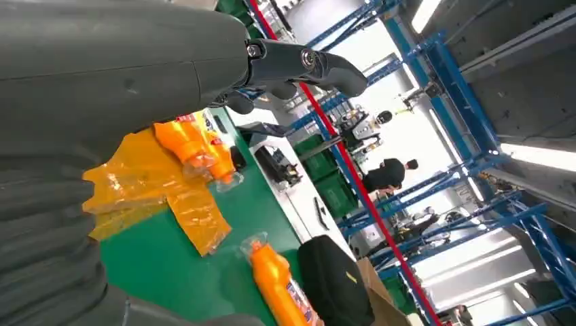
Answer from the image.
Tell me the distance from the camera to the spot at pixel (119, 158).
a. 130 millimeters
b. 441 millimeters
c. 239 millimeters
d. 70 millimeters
b
